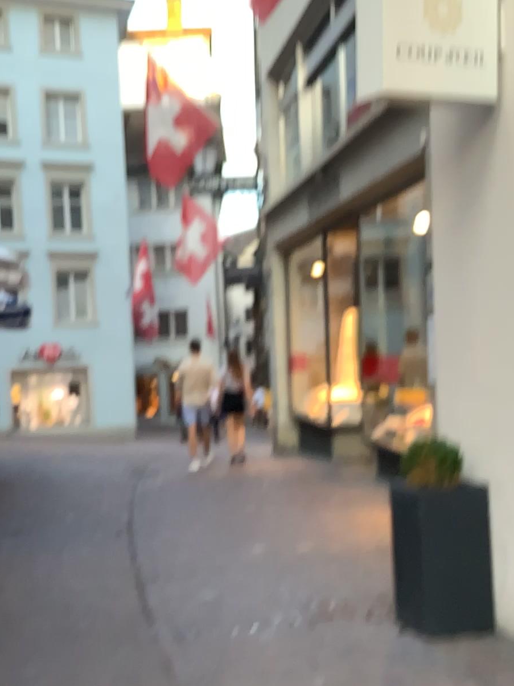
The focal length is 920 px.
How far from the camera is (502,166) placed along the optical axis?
415 centimetres

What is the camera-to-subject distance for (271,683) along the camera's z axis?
369cm

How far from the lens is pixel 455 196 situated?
4.61 m

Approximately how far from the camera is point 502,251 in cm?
418

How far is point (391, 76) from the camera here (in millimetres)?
3940

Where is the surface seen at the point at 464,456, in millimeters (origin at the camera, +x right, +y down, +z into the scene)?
(1049, 578, 4679)

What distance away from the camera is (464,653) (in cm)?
395

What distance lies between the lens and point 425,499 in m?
4.31

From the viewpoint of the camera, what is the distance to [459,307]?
4597 mm

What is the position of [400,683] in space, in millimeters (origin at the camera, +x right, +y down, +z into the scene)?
(573, 1359, 3629)

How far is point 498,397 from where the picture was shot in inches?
168
